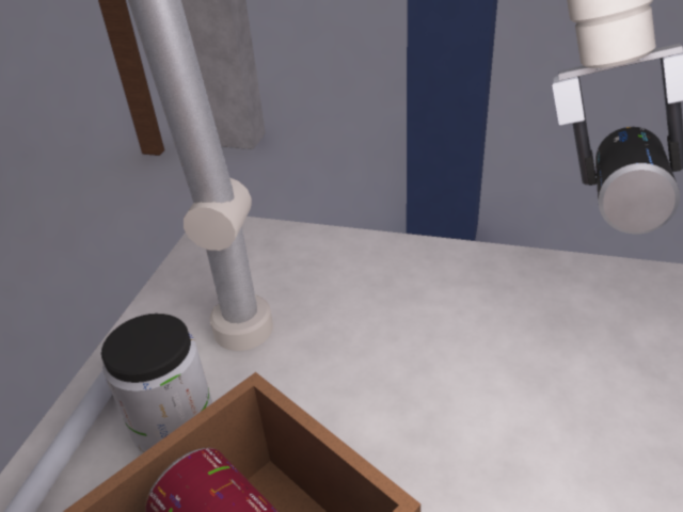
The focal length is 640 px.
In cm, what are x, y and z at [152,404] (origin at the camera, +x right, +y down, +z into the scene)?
(-17.9, 14.1, 61.6)

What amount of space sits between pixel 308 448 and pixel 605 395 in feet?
1.150

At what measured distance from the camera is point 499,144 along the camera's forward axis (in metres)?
2.474

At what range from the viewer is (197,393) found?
649 mm

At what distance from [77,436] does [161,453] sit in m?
0.194

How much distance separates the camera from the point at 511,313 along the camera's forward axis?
811 millimetres

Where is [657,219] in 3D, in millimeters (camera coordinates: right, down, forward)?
(275, -32, 540)

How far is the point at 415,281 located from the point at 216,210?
1.051ft

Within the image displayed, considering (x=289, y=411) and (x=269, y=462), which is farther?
(x=269, y=462)

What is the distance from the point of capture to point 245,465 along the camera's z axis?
0.632 metres

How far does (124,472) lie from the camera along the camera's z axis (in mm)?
526

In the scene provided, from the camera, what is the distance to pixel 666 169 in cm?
53.1

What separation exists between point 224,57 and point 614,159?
1985mm

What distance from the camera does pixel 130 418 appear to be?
0.637m

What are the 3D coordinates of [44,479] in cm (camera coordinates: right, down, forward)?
(-28.9, 21.8, 64.1)

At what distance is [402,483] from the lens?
632 mm

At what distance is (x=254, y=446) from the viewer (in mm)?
629

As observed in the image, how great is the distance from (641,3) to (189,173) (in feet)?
1.442

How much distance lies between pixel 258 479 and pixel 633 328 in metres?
0.483
